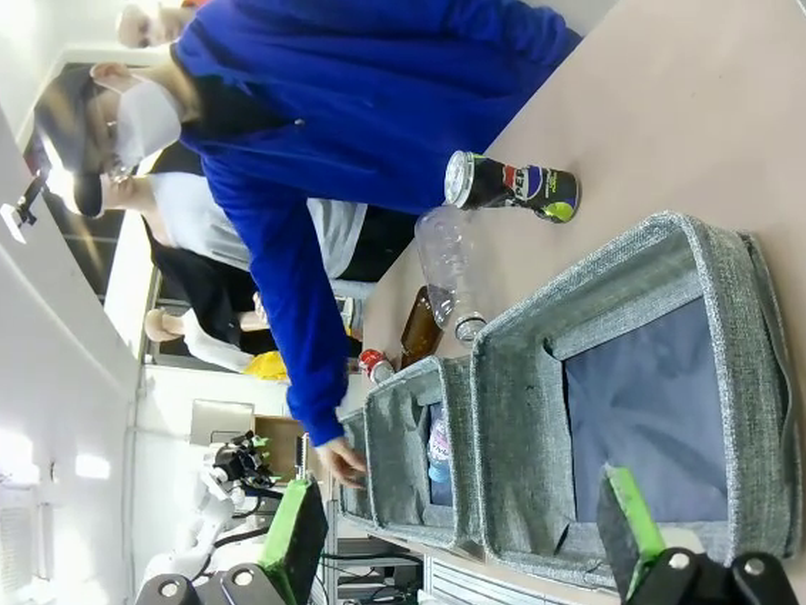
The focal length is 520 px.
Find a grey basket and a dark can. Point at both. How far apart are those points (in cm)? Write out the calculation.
Grey basket: at (675, 261), depth: about 33.8 cm
Dark can: at (479, 182), depth: about 46.8 cm
Difference across the image: about 16.3 cm
Depth difference = 46.8 - 33.8 = 13.0 cm
Straight-line distance = sqrt(difference across the image^2 + depth difference^2) = sqrt(16.3^2 + 13.0^2) = 20.8 cm
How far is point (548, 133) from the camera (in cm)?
57.3
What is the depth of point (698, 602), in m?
0.089
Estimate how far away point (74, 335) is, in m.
3.243
